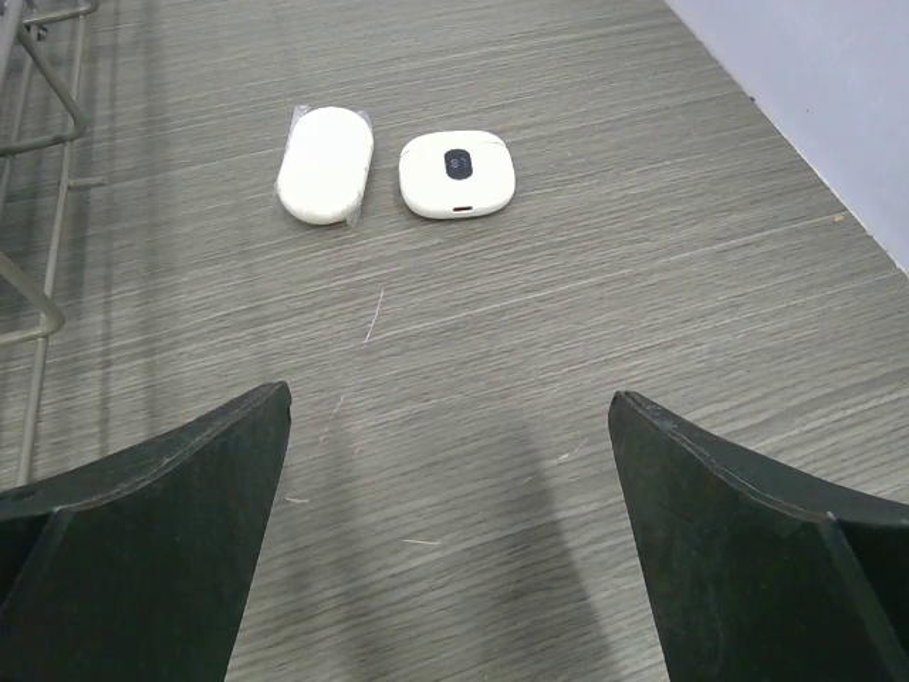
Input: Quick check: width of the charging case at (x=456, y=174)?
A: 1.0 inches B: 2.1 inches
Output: B
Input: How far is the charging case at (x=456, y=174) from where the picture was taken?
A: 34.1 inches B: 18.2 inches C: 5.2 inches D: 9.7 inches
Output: D
